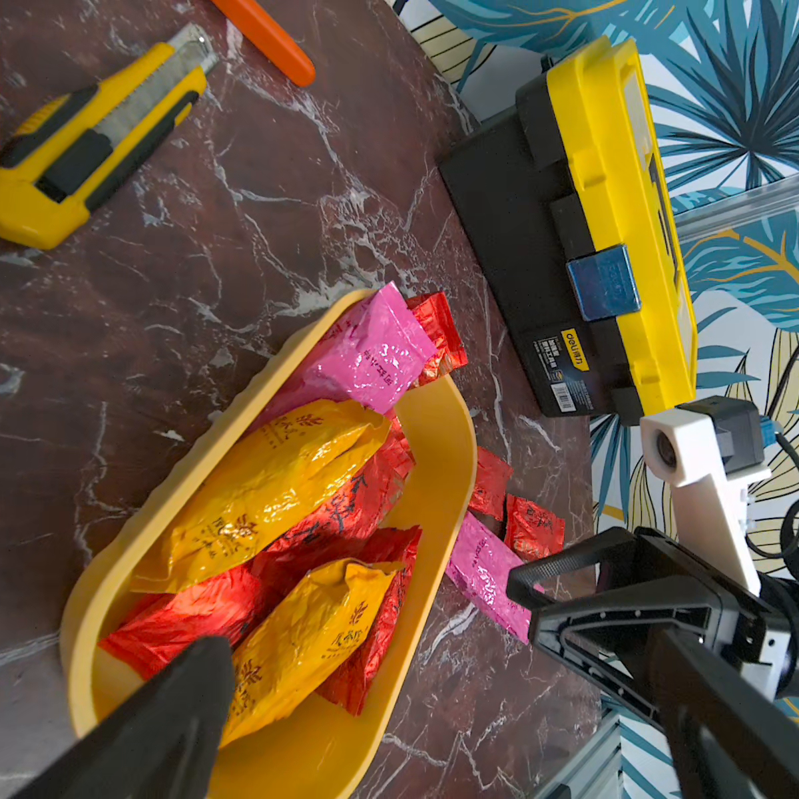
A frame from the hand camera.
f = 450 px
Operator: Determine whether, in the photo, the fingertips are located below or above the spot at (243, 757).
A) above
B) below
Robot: A
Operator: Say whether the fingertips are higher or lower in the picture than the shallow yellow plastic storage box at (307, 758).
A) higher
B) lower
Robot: A
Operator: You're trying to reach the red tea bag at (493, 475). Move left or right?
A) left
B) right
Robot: B
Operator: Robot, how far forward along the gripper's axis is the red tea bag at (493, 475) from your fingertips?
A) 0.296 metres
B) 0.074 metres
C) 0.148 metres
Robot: A
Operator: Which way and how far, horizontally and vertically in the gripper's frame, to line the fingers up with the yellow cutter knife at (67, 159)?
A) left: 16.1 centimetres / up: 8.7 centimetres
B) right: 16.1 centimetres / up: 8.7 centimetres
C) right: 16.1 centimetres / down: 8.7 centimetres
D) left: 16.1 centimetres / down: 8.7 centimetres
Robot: A
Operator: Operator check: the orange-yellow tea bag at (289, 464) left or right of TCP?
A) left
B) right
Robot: A
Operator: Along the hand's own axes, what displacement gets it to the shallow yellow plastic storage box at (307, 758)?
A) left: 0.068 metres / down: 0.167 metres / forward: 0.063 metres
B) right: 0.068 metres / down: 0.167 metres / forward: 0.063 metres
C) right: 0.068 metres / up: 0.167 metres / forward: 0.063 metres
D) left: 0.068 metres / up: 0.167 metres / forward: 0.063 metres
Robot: A
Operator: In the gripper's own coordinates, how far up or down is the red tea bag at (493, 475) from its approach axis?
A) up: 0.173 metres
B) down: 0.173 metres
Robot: B
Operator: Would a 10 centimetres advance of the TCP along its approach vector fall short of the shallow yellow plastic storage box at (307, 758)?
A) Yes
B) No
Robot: B
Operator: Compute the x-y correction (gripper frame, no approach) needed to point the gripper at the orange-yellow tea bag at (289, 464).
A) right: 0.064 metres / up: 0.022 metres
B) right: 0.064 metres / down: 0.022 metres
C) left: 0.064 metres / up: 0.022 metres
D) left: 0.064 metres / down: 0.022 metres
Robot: D
